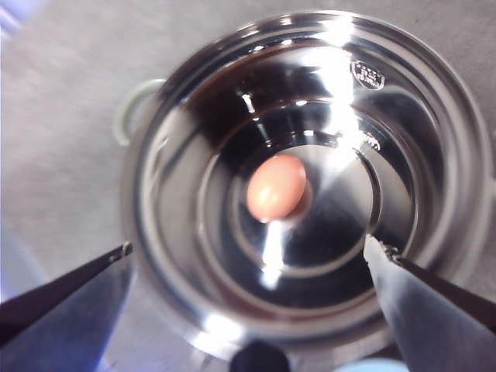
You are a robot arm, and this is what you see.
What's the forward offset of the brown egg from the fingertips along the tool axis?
13.7cm ahead.

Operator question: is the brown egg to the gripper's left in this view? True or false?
False

